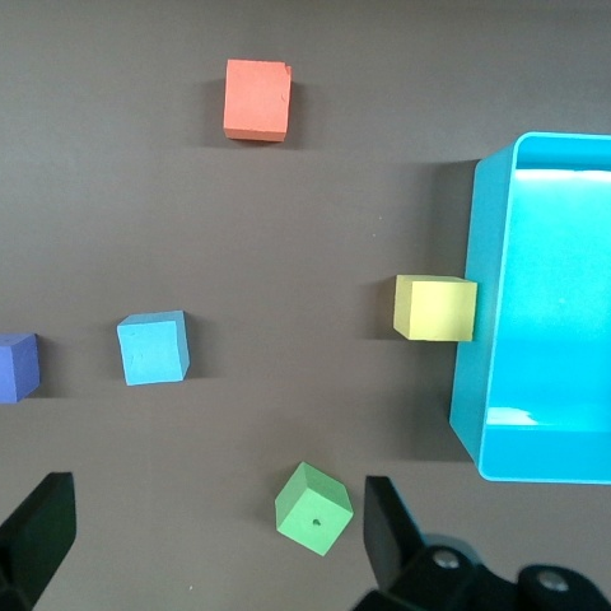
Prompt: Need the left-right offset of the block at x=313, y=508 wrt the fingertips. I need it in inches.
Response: right by 2.9

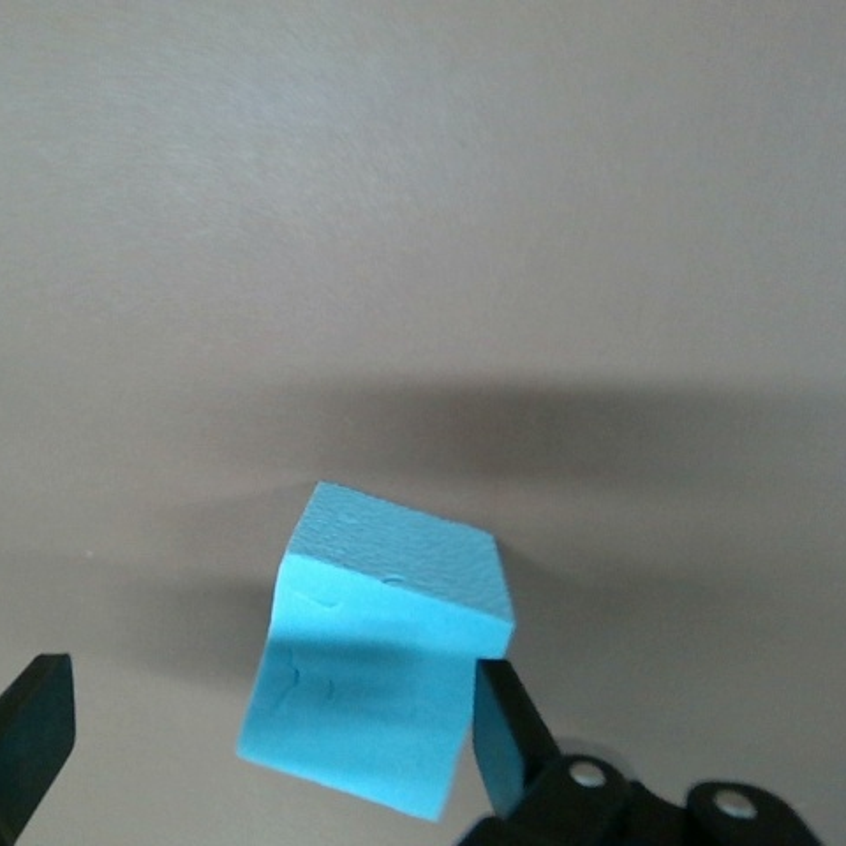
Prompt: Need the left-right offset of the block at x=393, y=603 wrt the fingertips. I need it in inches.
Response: right by 1.1

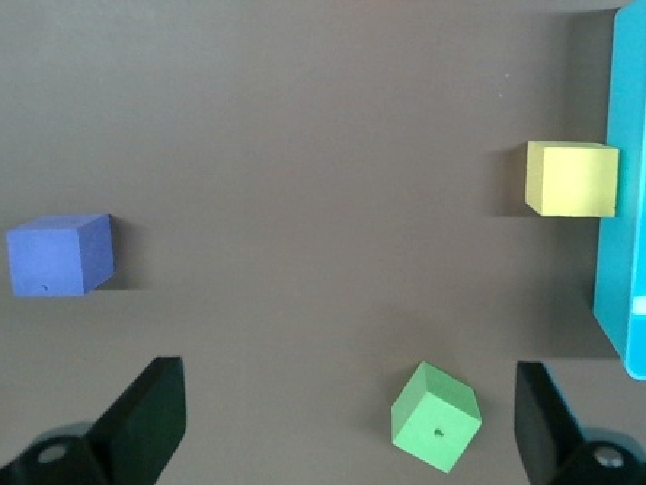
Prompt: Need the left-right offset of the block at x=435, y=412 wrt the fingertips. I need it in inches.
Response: right by 2.1

